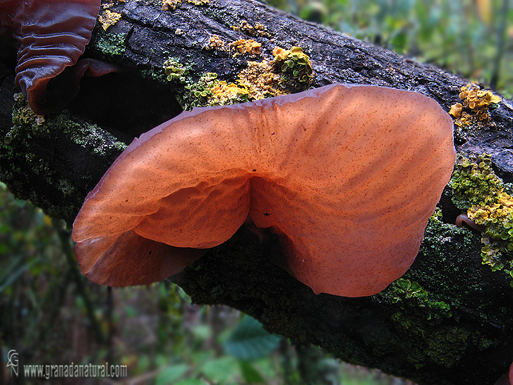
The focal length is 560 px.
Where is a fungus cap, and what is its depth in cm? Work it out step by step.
Position in the image: (283, 184)
Opposite edges: (83, 205), (450, 169)
Size in the image = √((450 − 83)² + (205 − 169)²) = 369 px
True size ≈ 6.0 cm
Depth = focal length × true size / size in the image = 560 × 6.0 / 369 = 9.1 cm
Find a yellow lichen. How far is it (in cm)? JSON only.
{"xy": [473, 105], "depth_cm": 11.6}
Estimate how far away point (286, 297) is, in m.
0.122
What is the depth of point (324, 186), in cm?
9.2
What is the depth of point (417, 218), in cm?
9.5
